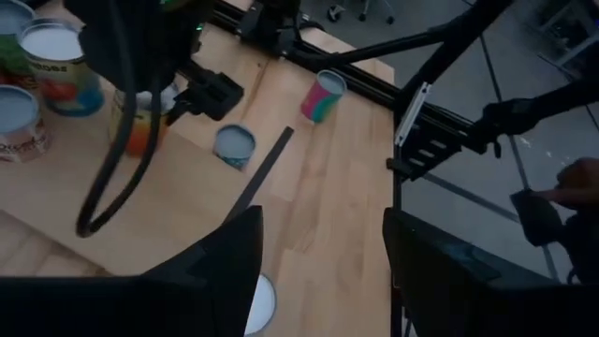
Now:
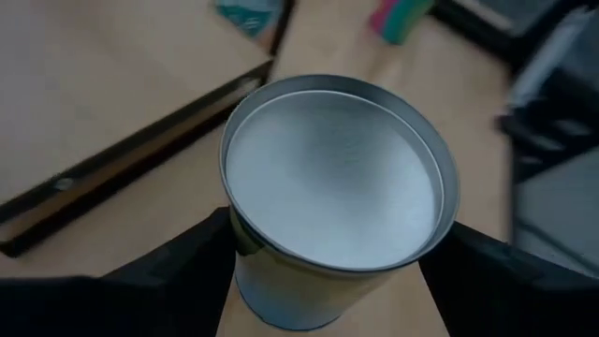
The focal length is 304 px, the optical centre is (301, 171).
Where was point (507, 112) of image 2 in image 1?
[393, 154]
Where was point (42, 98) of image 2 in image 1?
[172, 245]
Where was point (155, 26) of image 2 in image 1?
[198, 183]
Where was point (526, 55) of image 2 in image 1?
[402, 108]
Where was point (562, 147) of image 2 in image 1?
[434, 156]
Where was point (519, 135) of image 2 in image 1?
[399, 170]
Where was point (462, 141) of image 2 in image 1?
[366, 185]
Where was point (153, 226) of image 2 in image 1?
hidden
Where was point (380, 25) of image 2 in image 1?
[308, 114]
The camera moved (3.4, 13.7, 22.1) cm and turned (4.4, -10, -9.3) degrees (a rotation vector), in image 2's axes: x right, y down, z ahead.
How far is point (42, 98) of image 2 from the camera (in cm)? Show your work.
In image 1: (172, 245)
Lens distortion: small
Without the rotation = (172, 245) rotated by (-4.4, 10, 9.3) degrees = (217, 248)
Parallax in x = 217 - 42 = 175 px
Pixels from centre = 217 - 301 = -84 px
Depth = (focal length × move right - pixels from centre × move ahead) / parallax = (304 × 3.4 - (-84) × 22.1) / 175 = (1033.6 - (-1856.4)) / 175 = 2890 / 175 = 16.5 cm
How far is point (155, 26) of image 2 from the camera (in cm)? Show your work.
In image 1: (198, 183)
Lens distortion: small
Without the rotation = (198, 183) rotated by (-4.4, 10, 9.3) degrees = (252, 193)
Parallax in y = 193 - 26 = 167 px
Pixels from centre = 193 - 171 = 22 px
Depth = (focal length × move down - pixels from centre × move ahead) / parallax = (304 × 13.7 - 22 × 22.1) / 167 = (4164.8 - 486.2) / 167 = 3678.6 / 167 = 22.0 cm
